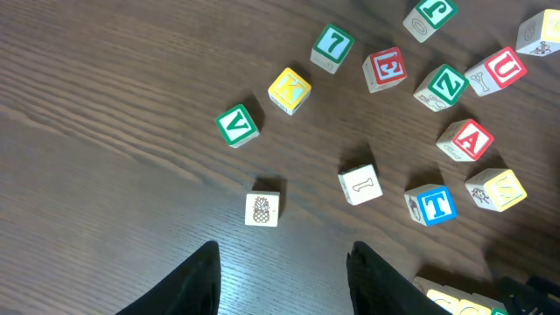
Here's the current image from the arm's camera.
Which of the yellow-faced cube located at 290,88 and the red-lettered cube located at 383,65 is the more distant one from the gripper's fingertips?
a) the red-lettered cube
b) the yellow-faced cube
a
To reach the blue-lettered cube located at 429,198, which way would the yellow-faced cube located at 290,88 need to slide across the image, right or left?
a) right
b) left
a
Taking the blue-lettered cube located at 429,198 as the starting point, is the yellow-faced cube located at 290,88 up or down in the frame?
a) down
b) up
b
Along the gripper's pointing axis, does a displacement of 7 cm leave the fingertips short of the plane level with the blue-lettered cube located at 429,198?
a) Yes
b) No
a
